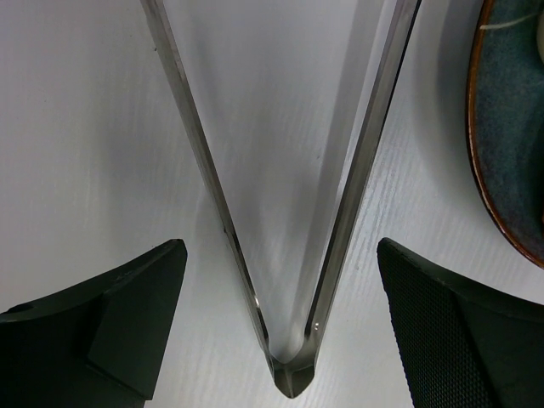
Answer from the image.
Determine how far the end effector tips are from the dark blue-grey plate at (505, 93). Answer in a sentence. Answer: The fingertips are 12.1 centimeters from the dark blue-grey plate.
